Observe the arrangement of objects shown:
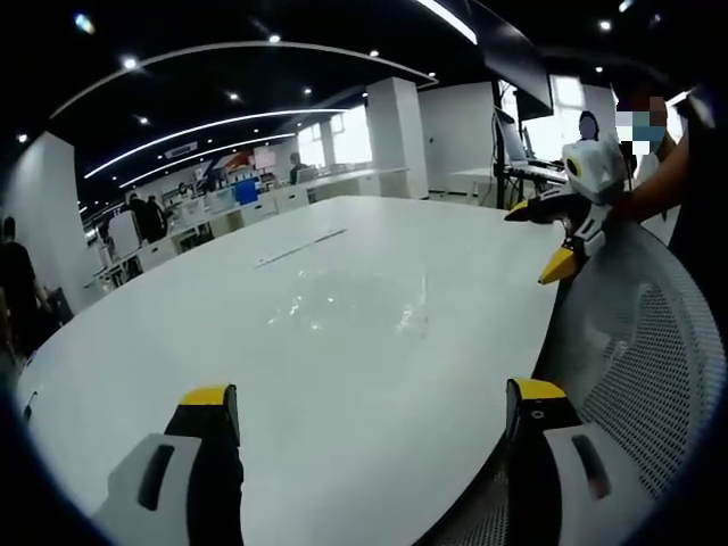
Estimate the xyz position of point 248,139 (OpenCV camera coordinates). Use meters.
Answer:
(-3.021, -3.340, 4.699)

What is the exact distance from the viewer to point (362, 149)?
474.1 centimetres

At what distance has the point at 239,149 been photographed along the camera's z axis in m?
4.687

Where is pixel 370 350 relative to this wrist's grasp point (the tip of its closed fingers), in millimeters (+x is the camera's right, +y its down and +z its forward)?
(1, 39, 152)

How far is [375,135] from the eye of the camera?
402.1 cm

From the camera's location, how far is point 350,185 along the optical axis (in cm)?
300.2

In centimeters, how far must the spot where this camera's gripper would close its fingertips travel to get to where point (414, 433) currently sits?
10.7

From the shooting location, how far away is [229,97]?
2948 mm

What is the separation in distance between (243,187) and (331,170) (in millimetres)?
2692

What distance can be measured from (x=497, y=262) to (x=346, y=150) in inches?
216.03

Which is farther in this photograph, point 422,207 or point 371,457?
point 422,207

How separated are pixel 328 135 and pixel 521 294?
6.093m

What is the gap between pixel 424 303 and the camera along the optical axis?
346 millimetres

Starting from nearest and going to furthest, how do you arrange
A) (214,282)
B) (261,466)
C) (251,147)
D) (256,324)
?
1. (261,466)
2. (256,324)
3. (214,282)
4. (251,147)

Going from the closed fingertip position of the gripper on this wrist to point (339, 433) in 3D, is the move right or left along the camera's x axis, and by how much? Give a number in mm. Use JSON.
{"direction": "left", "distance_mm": 26}

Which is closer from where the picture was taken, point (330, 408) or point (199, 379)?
point (330, 408)

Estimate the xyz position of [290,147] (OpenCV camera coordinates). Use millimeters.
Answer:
(-2043, -3234, 5261)

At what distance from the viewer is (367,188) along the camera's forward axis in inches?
123.11

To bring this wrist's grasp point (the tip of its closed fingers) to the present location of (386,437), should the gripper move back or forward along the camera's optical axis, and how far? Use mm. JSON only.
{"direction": "forward", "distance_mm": 51}

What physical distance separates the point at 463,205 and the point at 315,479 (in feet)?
3.079

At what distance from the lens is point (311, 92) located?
3.809m

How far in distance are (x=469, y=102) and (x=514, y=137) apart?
3977 millimetres

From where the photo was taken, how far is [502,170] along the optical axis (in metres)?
0.814

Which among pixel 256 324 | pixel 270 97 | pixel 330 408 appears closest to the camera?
pixel 330 408

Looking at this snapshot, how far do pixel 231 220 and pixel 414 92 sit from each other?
388.9 centimetres

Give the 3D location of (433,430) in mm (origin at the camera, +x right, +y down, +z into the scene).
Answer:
(54, 134, 174)

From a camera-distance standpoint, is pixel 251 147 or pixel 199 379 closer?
pixel 199 379
